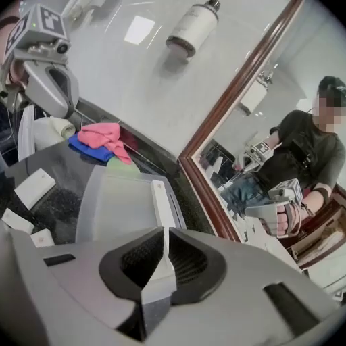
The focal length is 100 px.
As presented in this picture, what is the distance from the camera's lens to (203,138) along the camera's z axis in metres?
0.222

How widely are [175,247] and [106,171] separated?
21.0 centimetres

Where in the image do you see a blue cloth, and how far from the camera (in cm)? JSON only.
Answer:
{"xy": [88, 148], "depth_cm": 24.1}

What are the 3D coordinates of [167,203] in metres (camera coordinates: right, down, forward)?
(-0.011, 0.066, 0.216)

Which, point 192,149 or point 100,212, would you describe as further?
point 192,149

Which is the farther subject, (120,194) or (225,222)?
(120,194)

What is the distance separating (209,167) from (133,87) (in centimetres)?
29.5

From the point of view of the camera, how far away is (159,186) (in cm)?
23.7

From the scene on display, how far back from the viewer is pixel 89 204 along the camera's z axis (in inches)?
5.37

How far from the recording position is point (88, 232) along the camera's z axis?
0.362ft

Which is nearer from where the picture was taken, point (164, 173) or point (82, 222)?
point (82, 222)

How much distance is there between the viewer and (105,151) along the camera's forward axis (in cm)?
25.8

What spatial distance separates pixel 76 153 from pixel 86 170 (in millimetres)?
78

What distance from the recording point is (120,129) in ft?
0.947

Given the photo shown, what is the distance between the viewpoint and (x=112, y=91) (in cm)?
24.4

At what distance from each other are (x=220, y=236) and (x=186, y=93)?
0.301 metres

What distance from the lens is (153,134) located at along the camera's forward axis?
10.96 inches

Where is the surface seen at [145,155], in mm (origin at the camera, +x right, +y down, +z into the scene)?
(-88, -58, 317)
